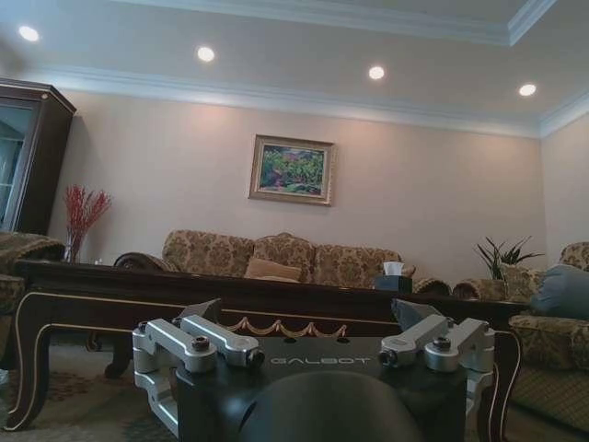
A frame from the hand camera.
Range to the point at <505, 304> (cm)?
around 122.0 cm
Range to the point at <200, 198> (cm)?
around 340.5 cm
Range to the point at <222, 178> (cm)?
around 345.9 cm
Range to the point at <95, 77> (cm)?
around 356.0 cm
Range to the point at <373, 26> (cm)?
around 272.8 cm
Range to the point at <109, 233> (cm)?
around 327.4 cm
